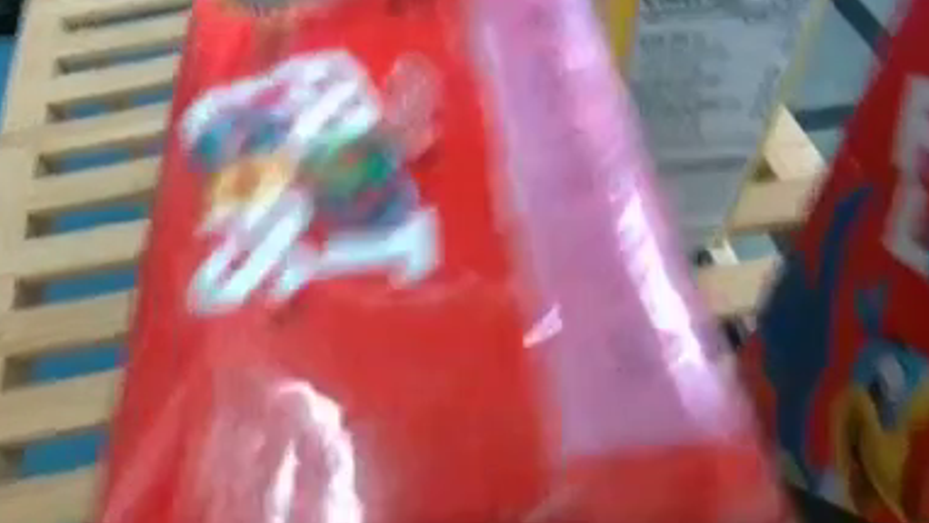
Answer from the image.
1. Is the red cereal box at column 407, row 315 less than 7.2 cm from where the fingers end?
Yes.
